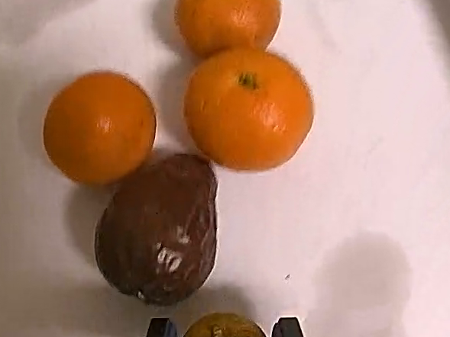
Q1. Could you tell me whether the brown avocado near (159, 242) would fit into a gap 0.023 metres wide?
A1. No.

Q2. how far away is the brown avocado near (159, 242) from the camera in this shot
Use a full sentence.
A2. The depth of the brown avocado near (159, 242) is 0.120 metres.

